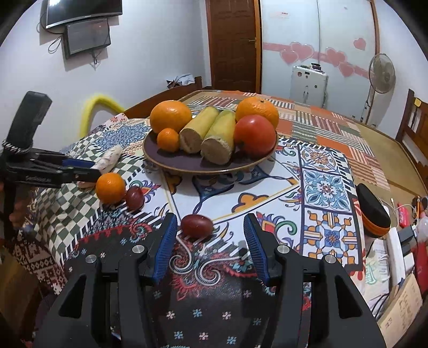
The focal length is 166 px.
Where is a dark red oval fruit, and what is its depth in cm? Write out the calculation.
Position in the image: (197, 226)
Endpoints: (197, 214), (197, 238)
Size in pixels = 238 - 214 = 24 px
Real size ≈ 2.0 cm
Depth = focal length × real size / size in pixels = 166 × 2.0 / 24 = 13.8 cm
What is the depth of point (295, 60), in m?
1.361
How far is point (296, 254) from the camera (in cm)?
6.9
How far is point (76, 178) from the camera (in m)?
0.158
